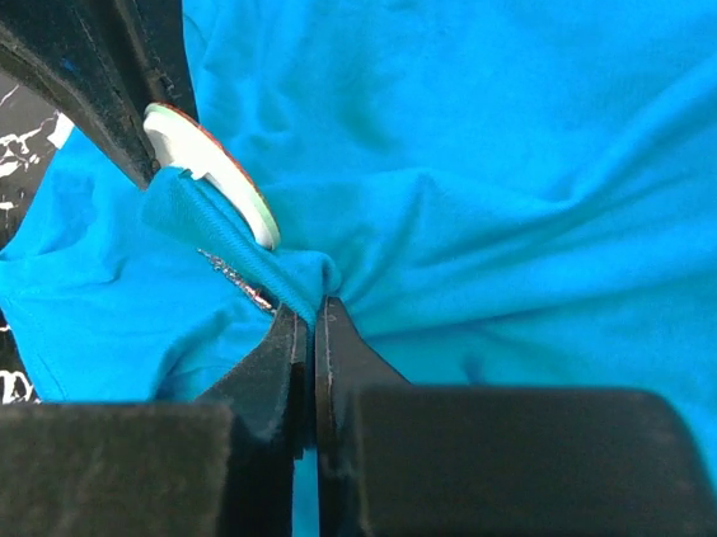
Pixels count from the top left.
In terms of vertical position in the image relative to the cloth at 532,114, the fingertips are further down.
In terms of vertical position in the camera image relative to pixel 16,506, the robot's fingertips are further up.
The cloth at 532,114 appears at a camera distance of 192 mm.
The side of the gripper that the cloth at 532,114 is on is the right.
